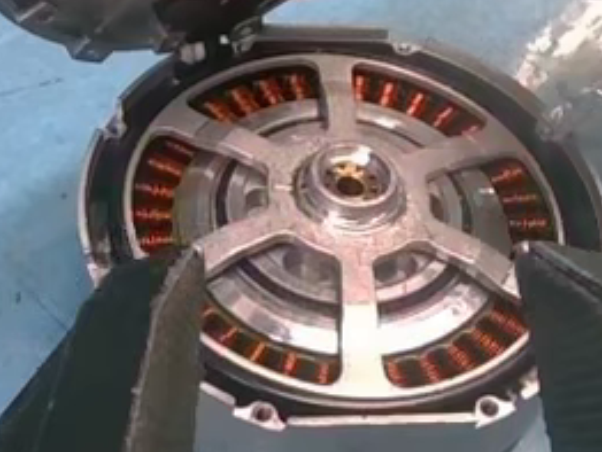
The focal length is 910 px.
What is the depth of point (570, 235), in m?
0.17
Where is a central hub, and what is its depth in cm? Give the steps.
Pixel: (348, 180)
Edges: (299, 185), (398, 185)
Size in the image = 398 - 299 = 99 px
Real size: about 1.9 cm
Distance = focal length * real size / size in the image = 910 * 1.9 / 99 = 17.5 cm
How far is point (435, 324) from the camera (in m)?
0.15
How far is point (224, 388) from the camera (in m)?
0.14
